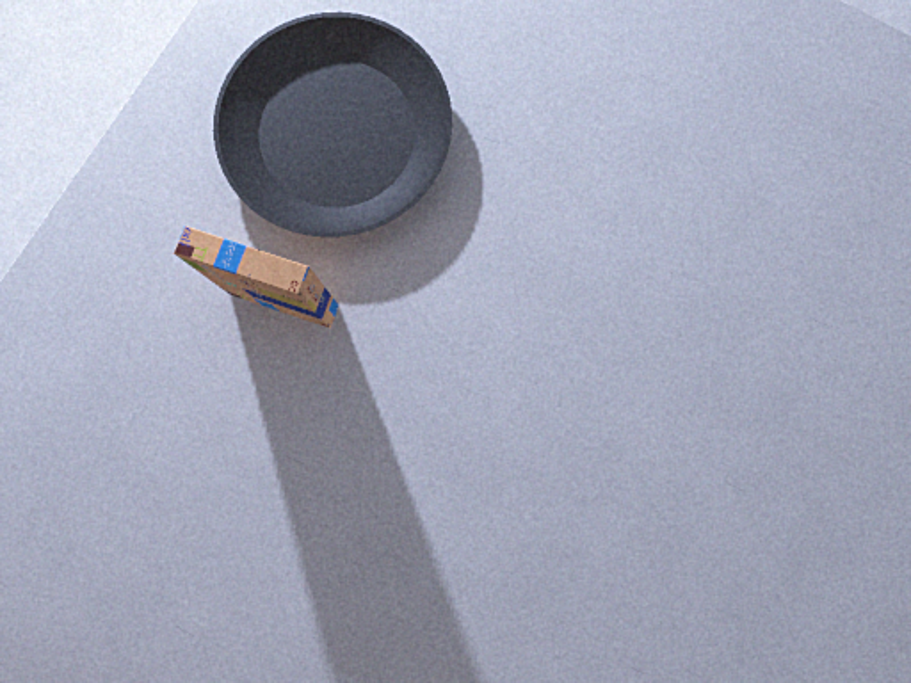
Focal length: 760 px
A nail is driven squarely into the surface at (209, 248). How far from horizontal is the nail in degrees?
90 deg
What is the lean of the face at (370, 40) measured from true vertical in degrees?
53 deg
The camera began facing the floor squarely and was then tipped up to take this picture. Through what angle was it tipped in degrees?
9 deg
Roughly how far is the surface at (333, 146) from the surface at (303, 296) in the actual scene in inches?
7 in
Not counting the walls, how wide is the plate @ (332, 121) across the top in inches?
7 in
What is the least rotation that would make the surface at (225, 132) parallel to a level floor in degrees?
38 deg
